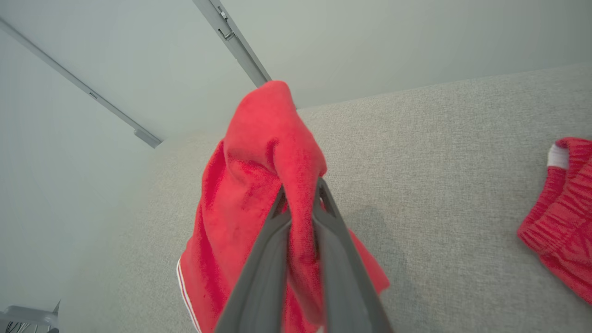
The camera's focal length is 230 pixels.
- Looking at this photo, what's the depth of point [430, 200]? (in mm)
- 179 mm
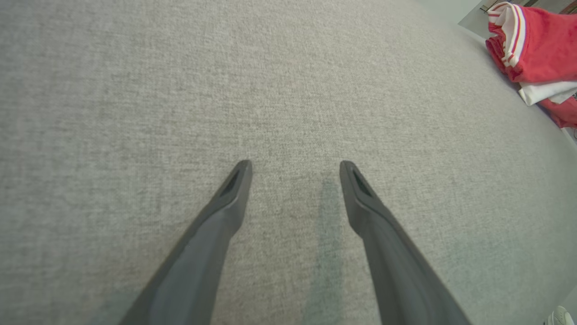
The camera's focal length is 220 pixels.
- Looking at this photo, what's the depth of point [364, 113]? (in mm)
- 133 mm
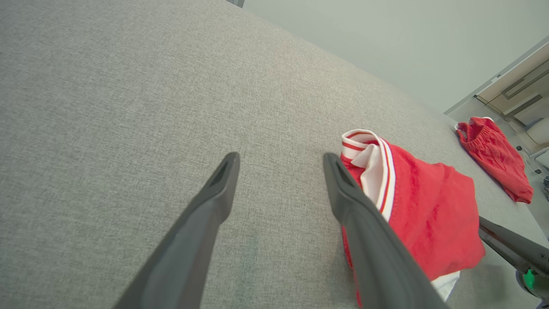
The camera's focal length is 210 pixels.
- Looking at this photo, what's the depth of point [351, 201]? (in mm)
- 76 mm
